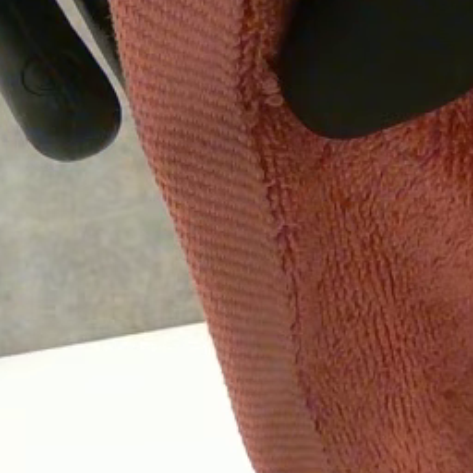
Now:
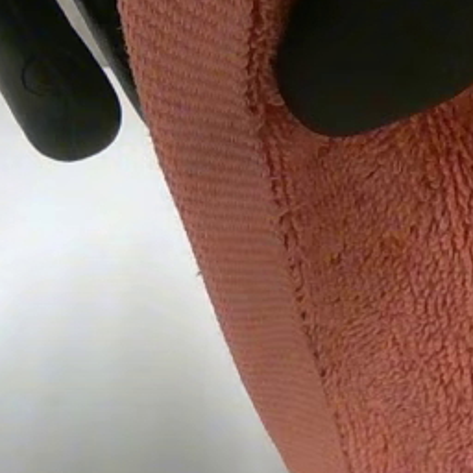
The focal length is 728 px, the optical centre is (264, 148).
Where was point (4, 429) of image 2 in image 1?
out of view
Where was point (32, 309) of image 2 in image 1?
out of view
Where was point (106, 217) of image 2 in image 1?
out of view
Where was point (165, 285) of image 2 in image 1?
out of view
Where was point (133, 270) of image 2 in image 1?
out of view
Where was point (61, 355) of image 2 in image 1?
out of view
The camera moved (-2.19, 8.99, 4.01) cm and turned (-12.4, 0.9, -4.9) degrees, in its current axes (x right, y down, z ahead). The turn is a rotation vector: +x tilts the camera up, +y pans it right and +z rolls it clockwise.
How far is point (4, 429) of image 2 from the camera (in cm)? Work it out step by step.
Same point in image 1: out of view, so can't triangulate
Depth by eye ~ 26.1 cm
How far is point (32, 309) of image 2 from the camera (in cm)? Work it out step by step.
Same point in image 1: out of view, so can't triangulate
Depth by eye ~ 32.9 cm
